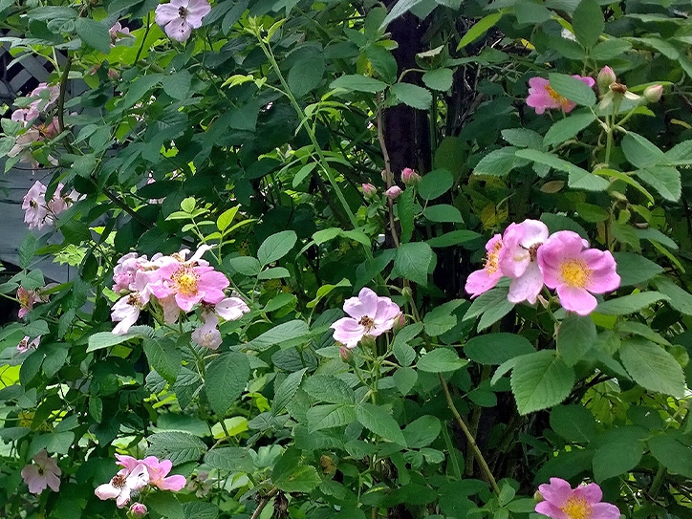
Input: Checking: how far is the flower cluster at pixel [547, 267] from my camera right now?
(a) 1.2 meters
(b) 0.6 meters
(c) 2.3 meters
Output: (a) 1.2 meters
